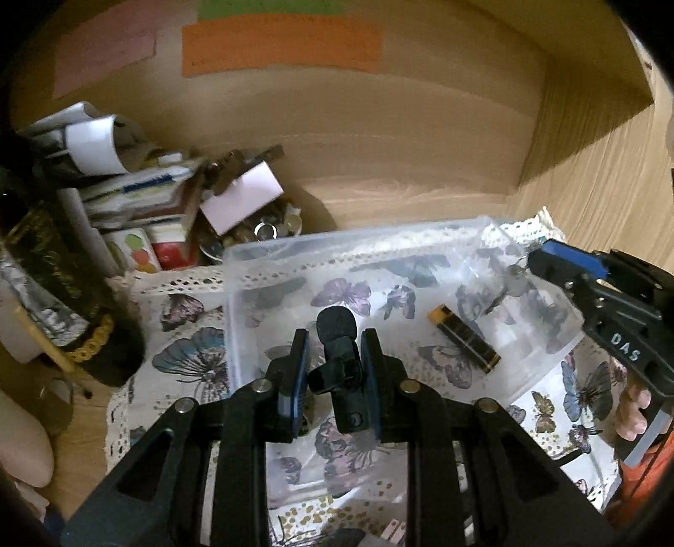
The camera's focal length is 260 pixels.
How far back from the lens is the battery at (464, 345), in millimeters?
Somewhere near 196 millimeters.
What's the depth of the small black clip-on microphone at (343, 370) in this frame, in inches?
Roughly 3.8 inches from the viewpoint.
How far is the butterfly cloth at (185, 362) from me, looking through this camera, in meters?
Estimated at 0.170 meters.
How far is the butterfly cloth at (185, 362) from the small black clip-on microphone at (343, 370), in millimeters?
Best guess: 146 millimeters.
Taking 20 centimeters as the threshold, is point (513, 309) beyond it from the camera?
yes
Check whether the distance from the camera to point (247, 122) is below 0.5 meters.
yes
